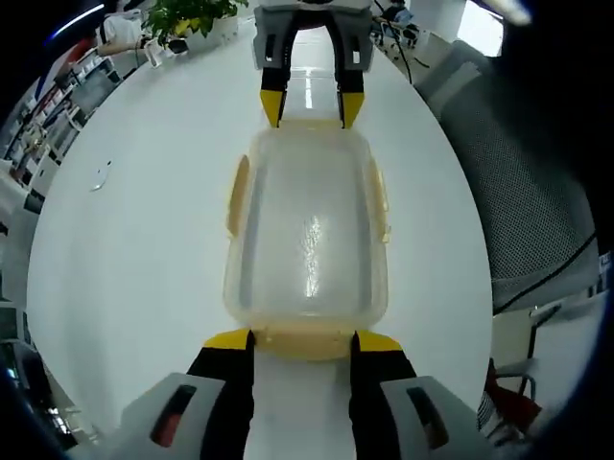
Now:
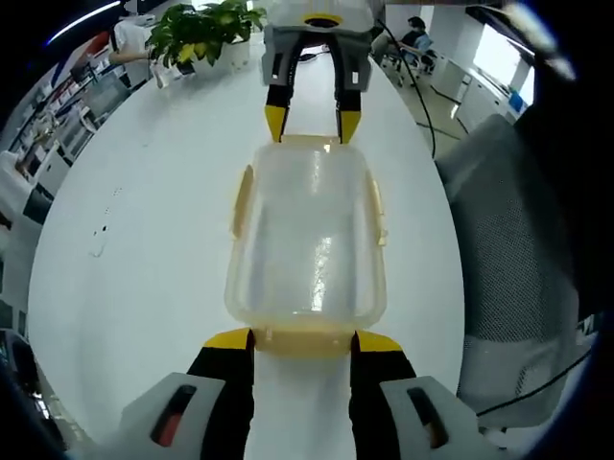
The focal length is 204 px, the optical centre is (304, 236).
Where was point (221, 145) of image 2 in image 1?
[222, 83]
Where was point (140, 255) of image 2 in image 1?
[145, 167]
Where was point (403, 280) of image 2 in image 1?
[398, 148]
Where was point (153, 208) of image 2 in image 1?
[161, 132]
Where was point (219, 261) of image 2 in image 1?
[224, 145]
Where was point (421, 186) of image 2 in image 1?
[401, 96]
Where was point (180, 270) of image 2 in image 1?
[186, 162]
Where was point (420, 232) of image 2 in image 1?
[406, 121]
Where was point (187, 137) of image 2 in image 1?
[189, 86]
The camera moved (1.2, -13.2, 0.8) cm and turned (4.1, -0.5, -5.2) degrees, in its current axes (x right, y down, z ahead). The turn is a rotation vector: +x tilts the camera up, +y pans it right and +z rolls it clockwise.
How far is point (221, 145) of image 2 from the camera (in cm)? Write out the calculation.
Match in image 1: (222, 83)
Lens distortion: too large to triangulate
Estimated depth ≈ 30.0 cm
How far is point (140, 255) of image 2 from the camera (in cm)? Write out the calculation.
Match in image 1: (145, 167)
Lens distortion: too large to triangulate
Estimated depth ≈ 21.8 cm
